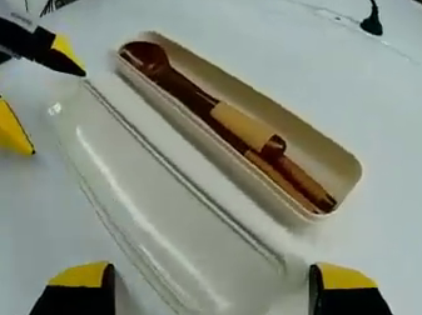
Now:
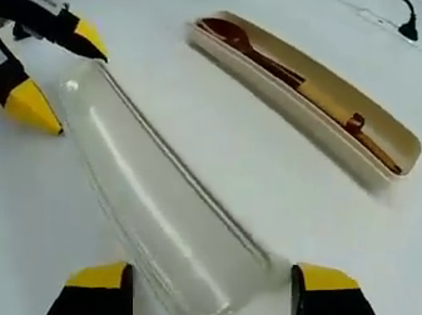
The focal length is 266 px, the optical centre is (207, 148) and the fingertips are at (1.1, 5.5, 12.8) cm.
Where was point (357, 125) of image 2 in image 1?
[279, 148]
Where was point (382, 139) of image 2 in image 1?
[314, 160]
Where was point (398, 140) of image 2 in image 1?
[335, 161]
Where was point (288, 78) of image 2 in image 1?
[202, 100]
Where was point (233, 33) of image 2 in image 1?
[152, 56]
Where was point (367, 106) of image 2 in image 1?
[293, 125]
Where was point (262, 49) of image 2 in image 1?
[182, 69]
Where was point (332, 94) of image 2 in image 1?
[252, 114]
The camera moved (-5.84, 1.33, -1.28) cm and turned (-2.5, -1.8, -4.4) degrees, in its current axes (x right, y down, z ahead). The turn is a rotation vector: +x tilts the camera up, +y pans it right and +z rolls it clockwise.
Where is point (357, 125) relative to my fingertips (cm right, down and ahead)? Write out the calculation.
In image 1: (279, 148)
Lens distortion: too large to triangulate
Depth ≈ 16.4 cm
Right of the camera ≈ 10.5 cm
Down from the camera ≈ -1.6 cm
Offset = (right, down, depth) − fingertips = (10.5, -1.6, 16.4) − (1.1, 5.5, 12.8) = (9.4, -7.1, 3.6) cm
Would closing now pinch that exact spot? no
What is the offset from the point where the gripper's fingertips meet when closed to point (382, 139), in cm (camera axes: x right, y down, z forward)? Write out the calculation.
In image 1: (314, 160)
Lens distortion: too large to triangulate
Depth ≈ 15.8 cm
Right of the camera ≈ 12.4 cm
Down from the camera ≈ -0.6 cm
Offset = (right, down, depth) − fingertips = (12.4, -0.6, 15.8) − (1.1, 5.5, 12.8) = (11.3, -6.1, 3.0) cm
Would closing now pinch that exact spot? no
